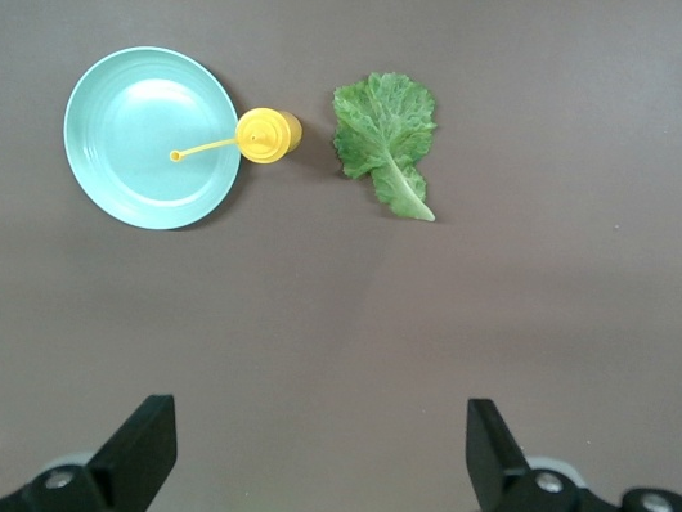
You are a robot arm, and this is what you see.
hand-cam up/down offset from the gripper's centerline to the green lettuce leaf (centimeters) ... up 12.3
camera-to-green lettuce leaf distance (centimeters) ... 54.4
end effector lateral offset to the green lettuce leaf (centimeters) ... right 4.4
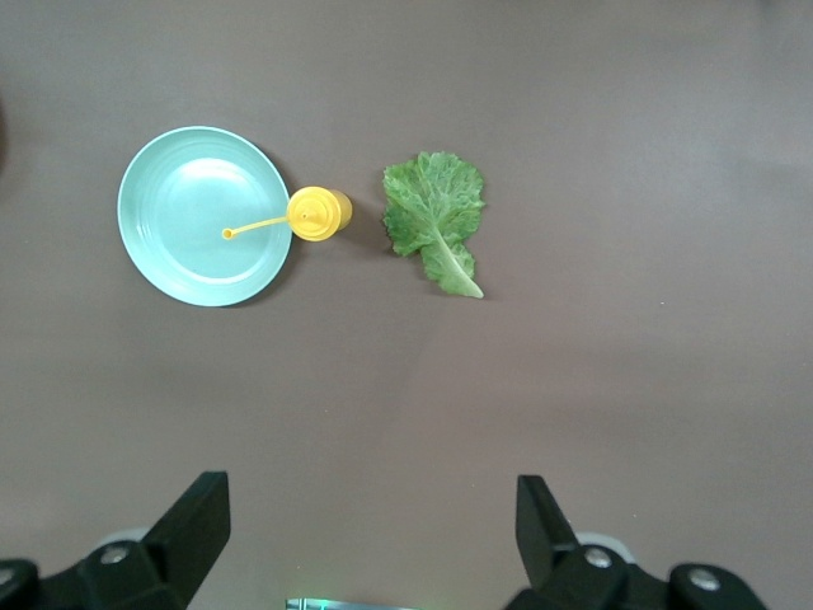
hand-cam up/down offset from the gripper's centerline to the green lettuce leaf (centimeters) ... up 11.9
camera-to-green lettuce leaf distance (centimeters) ... 54.5
end effector lateral offset to the green lettuce leaf (centimeters) ... right 4.1
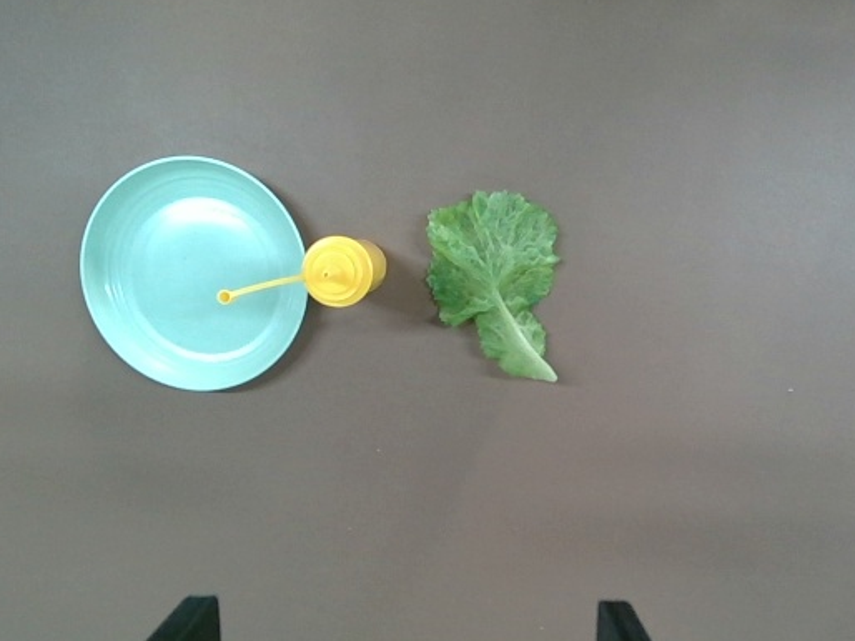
hand-cam up/down offset from the gripper's centerline to the green lettuce leaf (centimeters) ... up 10.8
camera-to-green lettuce leaf distance (centimeters) ... 54.7
end effector lateral offset to the green lettuce leaf (centimeters) ... right 4.4
